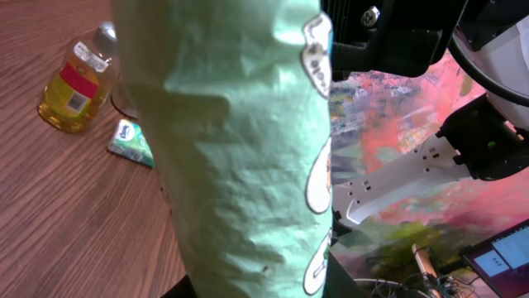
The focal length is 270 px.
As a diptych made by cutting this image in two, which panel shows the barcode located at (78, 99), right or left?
Left
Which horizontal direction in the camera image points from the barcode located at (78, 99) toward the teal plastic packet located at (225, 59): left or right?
Right
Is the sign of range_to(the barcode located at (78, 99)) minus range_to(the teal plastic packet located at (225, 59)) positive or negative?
Positive
